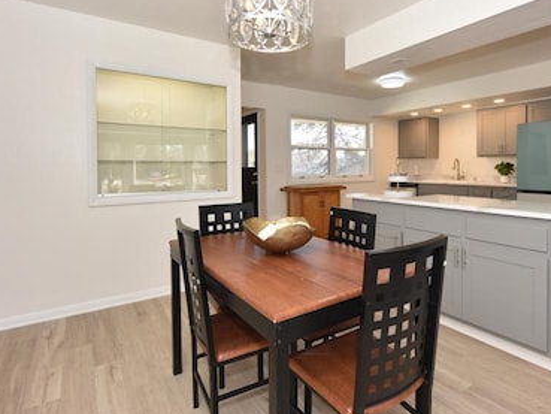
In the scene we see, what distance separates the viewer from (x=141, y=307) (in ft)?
10.6

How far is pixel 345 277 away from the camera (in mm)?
1447

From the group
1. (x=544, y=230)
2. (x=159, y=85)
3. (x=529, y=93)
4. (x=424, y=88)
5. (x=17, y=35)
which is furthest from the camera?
(x=424, y=88)

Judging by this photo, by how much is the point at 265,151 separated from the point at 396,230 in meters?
2.76

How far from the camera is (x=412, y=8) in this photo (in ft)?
8.13

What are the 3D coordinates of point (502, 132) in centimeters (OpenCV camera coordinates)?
(328, -109, 467)

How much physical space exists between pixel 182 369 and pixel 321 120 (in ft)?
14.5

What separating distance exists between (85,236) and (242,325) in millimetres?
1958

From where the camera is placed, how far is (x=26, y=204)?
2.87 metres

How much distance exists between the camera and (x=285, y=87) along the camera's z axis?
5.24 m

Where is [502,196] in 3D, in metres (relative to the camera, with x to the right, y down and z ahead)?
(3.26, -0.17, 4.74)

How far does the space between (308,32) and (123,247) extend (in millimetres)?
2486

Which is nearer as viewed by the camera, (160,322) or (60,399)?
(60,399)

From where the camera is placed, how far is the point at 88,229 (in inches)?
123

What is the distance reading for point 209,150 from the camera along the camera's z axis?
3.69 metres

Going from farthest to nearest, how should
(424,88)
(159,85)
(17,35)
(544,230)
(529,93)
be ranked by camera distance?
(424,88)
(529,93)
(159,85)
(17,35)
(544,230)

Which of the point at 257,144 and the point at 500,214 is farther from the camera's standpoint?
the point at 257,144

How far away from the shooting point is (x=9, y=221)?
2839 millimetres

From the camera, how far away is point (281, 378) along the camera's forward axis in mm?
1192

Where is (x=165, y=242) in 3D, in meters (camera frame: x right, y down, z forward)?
(-1.02, 0.31, 3.46)

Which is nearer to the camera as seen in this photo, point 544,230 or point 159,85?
point 544,230

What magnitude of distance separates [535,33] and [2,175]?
180 inches

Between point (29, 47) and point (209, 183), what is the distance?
72.4 inches
